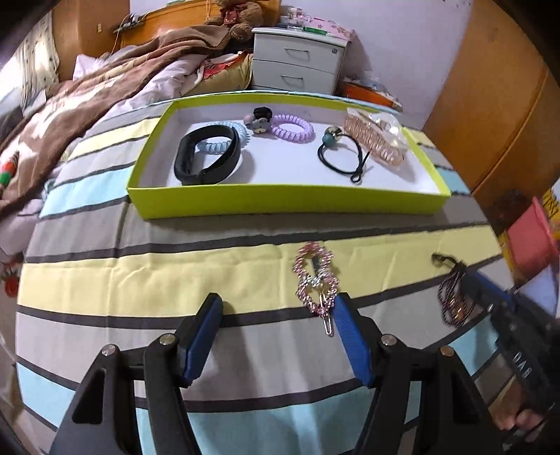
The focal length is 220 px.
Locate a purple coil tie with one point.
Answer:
[292,127]

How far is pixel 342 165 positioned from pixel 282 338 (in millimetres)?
163

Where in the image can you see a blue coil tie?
(224,139)

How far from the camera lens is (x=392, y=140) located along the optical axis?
0.17 meters

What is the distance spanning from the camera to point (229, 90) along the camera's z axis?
28.51 inches

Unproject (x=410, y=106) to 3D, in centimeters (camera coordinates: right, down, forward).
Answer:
(84.4, -84.9, 96.5)

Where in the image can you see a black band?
(207,157)

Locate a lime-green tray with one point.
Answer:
[287,203]

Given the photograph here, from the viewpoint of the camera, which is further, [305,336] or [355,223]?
[355,223]

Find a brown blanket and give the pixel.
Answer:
(87, 104)

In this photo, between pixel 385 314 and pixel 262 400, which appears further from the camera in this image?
pixel 385 314

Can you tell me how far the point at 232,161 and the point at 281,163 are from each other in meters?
0.05

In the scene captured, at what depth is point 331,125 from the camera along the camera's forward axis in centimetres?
23.7

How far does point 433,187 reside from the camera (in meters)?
0.18

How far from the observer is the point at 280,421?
8.9cm

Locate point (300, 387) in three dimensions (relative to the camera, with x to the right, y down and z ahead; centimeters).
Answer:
(1.3, 8.3, 10.0)

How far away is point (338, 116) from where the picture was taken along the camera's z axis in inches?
9.09

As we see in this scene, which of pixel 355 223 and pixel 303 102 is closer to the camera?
pixel 355 223

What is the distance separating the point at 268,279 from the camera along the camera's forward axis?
0.13 m

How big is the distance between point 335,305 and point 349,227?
0.07 meters

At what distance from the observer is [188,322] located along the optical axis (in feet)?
0.28

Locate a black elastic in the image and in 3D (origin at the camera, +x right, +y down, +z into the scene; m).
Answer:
(343, 155), at (0.069, -0.088, 0.203)

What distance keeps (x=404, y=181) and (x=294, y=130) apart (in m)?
0.13
